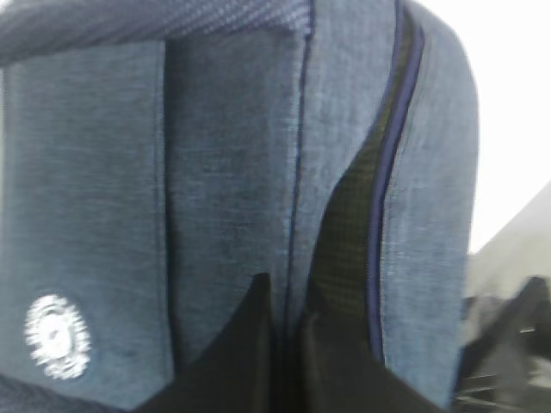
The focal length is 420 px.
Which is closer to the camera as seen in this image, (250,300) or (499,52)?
(250,300)

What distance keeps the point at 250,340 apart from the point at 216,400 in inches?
0.78

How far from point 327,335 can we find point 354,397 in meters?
0.021

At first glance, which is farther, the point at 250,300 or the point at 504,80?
the point at 504,80

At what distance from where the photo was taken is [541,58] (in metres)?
0.557

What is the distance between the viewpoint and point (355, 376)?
0.234 ft

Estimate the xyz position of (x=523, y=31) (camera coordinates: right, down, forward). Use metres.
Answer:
(0.305, -0.198, 0.525)

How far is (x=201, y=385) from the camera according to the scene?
69mm

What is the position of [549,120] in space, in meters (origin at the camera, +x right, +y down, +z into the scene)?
(0.377, -0.098, 0.588)

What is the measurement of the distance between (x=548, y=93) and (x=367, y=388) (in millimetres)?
645

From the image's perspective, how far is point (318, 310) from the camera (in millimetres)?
96

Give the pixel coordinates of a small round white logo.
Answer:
[56,335]

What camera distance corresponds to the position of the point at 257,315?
9.3 cm

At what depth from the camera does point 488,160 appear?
518 millimetres

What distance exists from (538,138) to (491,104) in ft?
0.420

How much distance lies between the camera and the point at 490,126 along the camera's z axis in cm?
50.9

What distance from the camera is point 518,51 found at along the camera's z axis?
1.718 ft
